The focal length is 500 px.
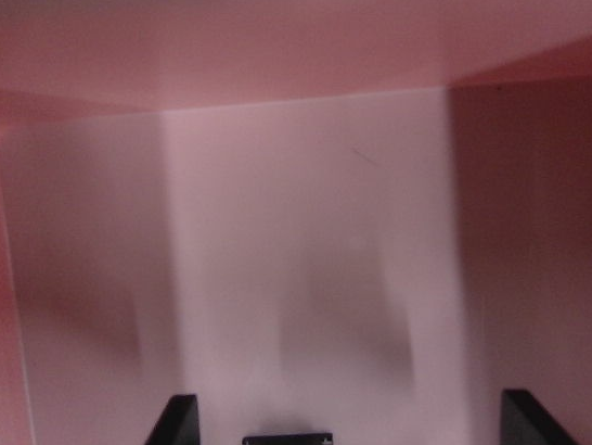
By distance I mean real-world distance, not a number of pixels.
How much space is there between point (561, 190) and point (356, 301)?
77 millimetres

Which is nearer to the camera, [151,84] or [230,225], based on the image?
[151,84]

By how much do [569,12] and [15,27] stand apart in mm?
116

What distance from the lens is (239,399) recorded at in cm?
17.7

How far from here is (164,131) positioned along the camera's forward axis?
0.172 meters

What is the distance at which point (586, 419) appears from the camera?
0.559 feet

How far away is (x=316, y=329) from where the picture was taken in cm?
17.4

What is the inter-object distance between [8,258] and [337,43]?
13.6 centimetres

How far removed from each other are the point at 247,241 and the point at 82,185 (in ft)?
0.196

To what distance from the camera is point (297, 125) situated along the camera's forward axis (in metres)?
0.169

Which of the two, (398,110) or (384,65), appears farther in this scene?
(398,110)

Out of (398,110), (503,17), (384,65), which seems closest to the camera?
(503,17)

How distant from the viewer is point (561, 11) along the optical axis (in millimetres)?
110

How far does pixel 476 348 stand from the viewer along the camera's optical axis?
0.171 metres

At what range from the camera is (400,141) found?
167 millimetres

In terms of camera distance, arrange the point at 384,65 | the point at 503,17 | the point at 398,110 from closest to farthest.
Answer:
the point at 503,17 < the point at 384,65 < the point at 398,110

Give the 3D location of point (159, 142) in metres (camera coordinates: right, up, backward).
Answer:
(-0.046, 0.027, -0.172)

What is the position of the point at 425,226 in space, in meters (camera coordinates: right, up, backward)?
(0.044, -0.001, -0.168)

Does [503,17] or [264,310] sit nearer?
[503,17]

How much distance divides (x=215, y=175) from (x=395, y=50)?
7.4 centimetres

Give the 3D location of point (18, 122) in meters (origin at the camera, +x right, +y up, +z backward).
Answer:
(-0.093, 0.034, -0.172)

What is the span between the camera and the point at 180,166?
0.172m

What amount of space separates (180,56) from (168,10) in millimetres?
26
